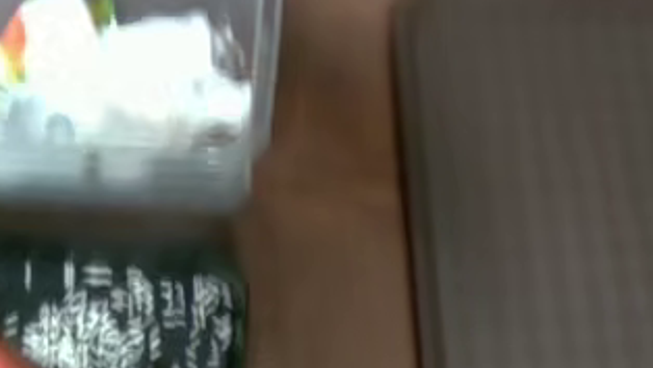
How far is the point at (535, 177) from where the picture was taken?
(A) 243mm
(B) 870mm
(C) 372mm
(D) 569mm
(C)
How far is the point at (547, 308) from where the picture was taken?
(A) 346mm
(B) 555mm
(A)
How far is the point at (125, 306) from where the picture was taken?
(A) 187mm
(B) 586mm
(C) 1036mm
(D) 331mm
(D)
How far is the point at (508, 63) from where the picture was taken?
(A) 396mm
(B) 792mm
(A)
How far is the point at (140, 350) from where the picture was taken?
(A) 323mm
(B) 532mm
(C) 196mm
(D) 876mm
(A)
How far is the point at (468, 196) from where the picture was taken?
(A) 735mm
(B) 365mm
(B)
